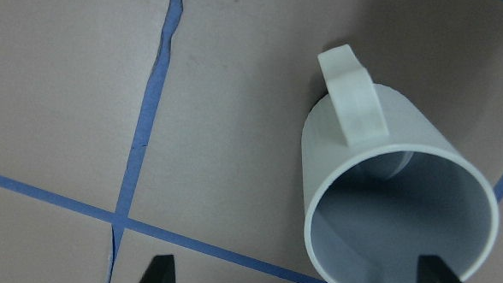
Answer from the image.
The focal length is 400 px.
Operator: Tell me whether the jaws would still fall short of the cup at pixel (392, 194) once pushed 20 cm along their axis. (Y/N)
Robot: N.
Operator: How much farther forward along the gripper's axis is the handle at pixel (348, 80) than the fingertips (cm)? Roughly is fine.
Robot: 2
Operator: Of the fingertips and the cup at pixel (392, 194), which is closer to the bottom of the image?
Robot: The fingertips.
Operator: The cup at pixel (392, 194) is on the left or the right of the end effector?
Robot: right
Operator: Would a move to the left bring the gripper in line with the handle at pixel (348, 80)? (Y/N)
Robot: N.
